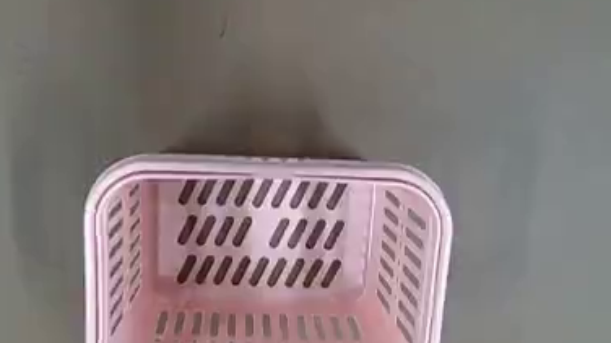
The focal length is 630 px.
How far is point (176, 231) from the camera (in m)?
0.63
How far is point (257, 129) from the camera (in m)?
0.61
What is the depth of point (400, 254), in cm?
55.4
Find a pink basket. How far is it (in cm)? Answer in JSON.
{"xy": [254, 283], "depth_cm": 63.8}
